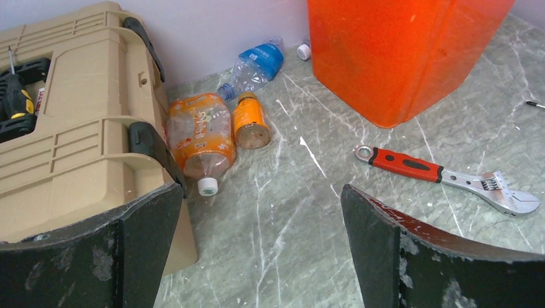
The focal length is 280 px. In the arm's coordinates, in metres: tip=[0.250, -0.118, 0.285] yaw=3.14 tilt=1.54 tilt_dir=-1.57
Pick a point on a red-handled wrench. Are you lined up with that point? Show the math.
Red-handled wrench: at (513, 202)
Spot straight below the gripper: (290, 294)
Gap right in the picture ≈ 0.317 m
Gap up in the picture ≈ 0.108 m
Picture right, in the arm's axes = (cos(yaw), sin(yaw)) = (cos(3.14), sin(3.14)) = (-1.000, 0.002)
Picture up, in the arm's axes = (-sin(yaw), cos(yaw)) = (-0.002, -1.000)
Move = gap right × picture right + gap up × picture up = 0.317 × (-1.000, 0.002) + 0.108 × (-0.002, -1.000) = (-0.317, -0.107) m
Goal = tip + move = (0.250, -0.118) + (-0.317, -0.107) = (-0.067, -0.225) m
Distance to move = √((-0.317)² + (-0.107)²) = 0.335 m
Lined up (within 0.02 m)? 0.335 ≥ 0.02, so no
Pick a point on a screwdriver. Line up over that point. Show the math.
Screwdriver: at (19, 106)
Spot straight below the gripper: (290, 294)
Gap right in the picture ≈ -0.295 m
Gap up in the picture ≈ 0.159 m
Picture right, in the arm's axes = (cos(yaw), sin(yaw)) = (cos(3.14), sin(3.14)) = (-1.000, 0.002)
Picture up, in the arm's axes = (-sin(yaw), cos(yaw)) = (-0.002, -1.000)
Move = gap right × picture right + gap up × picture up = -0.295 × (-1.000, 0.002) + 0.159 × (-0.002, -1.000) = (0.295, -0.160) m
Goal = tip + move = (0.250, -0.118) + (0.295, -0.160) = (0.545, -0.278) m
Distance to move = √(0.295² + (-0.160)²) = 0.336 m
Lined up before the move (within 0.02 m)? 0.336 ≥ 0.02, so no
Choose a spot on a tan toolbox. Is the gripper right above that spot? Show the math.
Tan toolbox: at (72, 174)
Spot straight below the gripper: (290, 294)
Gap right in the picture ≈ -0.182 m
Gap up in the picture ≈ 0.059 m
Picture right, in the arm's axes = (cos(yaw), sin(yaw)) = (cos(3.14), sin(3.14)) = (-1.000, 0.002)
Picture up, in the arm's axes = (-sin(yaw), cos(yaw)) = (-0.002, -1.000)
Move = gap right × picture right + gap up × picture up = -0.182 × (-1.000, 0.002) + 0.059 × (-0.002, -1.000) = (0.182, -0.059) m
Goal = tip + move = (0.250, -0.118) + (0.182, -0.059) = (0.432, -0.177) m
Distance to move = √(0.182² + (-0.059)²) = 0.191 m
Lined up (within 0.02 m)? 0.191 ≥ 0.02, so no
